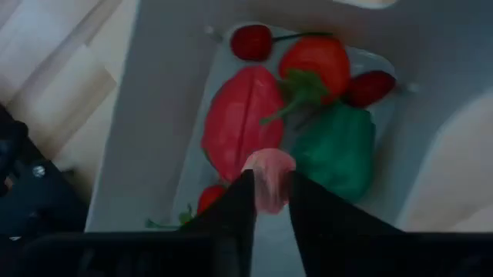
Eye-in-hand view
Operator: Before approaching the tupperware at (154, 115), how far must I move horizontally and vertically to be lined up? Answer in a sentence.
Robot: I'd say 2.4 inches left and 0.9 inches up.
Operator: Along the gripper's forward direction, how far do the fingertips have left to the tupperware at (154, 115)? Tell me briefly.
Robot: Looks like 1.4 inches.
